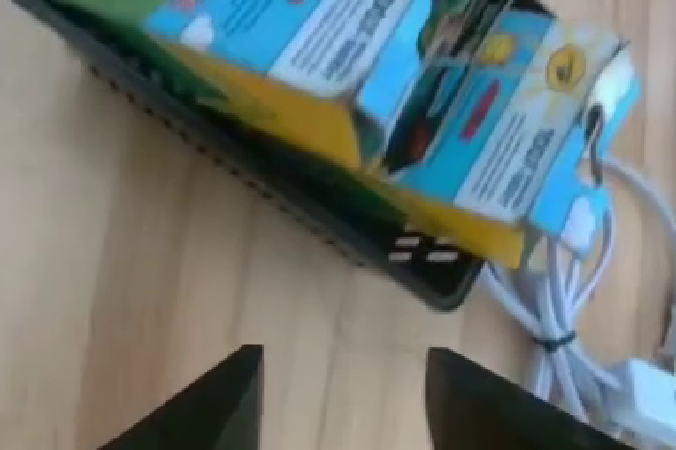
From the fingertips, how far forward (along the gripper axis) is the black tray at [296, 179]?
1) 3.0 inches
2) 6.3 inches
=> 1) 3.0 inches
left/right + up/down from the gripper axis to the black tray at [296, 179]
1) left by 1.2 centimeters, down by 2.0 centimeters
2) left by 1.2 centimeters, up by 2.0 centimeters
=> 2) left by 1.2 centimeters, up by 2.0 centimeters
